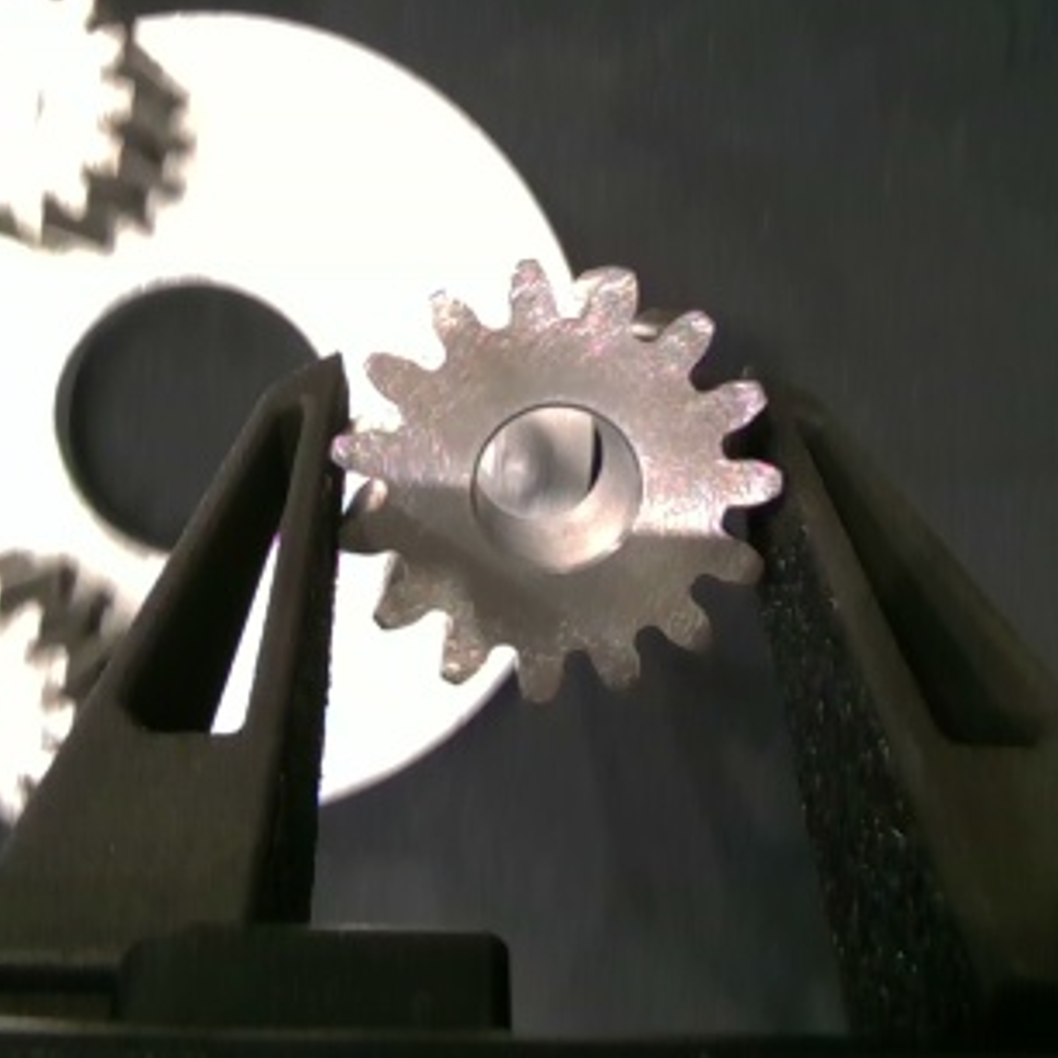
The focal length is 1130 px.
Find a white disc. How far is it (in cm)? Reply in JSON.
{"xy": [357, 209], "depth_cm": 19.3}
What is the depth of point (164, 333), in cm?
20.0
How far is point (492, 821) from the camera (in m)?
0.203
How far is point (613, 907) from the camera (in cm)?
20.2
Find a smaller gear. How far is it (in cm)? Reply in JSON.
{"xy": [25, 112], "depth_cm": 16.9}
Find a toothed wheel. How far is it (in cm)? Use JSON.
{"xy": [551, 499], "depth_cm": 11.3}
